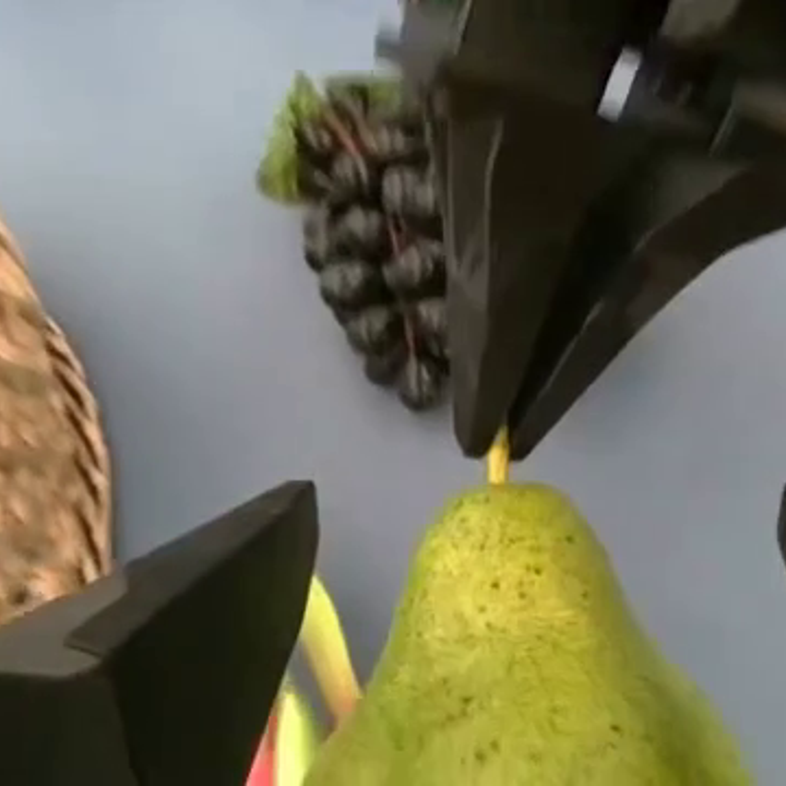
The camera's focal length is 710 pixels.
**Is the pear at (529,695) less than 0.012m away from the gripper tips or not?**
no

